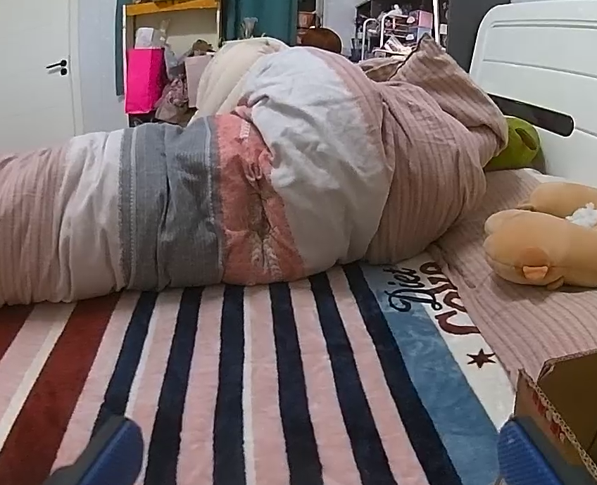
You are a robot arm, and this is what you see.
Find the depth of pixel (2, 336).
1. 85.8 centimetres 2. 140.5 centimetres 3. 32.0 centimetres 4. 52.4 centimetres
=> 4
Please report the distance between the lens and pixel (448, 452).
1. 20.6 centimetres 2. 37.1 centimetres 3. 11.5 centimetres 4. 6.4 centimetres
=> 2
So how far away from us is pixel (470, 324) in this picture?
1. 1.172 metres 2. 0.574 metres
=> 2
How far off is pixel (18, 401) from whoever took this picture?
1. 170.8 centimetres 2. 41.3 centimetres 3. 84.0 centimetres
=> 2
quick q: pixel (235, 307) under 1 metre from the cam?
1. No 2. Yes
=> 2
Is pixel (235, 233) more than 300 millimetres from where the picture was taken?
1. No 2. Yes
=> 2
